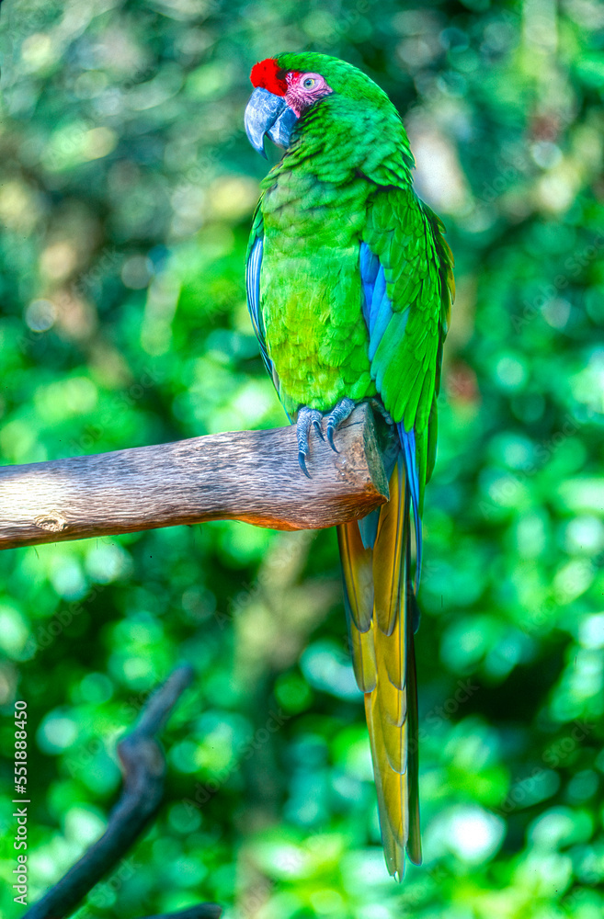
<question>What's the depth of the green macaw in this frame?</question>
<answer>0.847 metres.</answer>
<question>Width of the green macaw greater than 0.1 metres? (Y/N)</question>
<answer>Y.</answer>
<question>how long is the green macaw actually, not in the image</question>
<answer>0.690 metres.</answer>
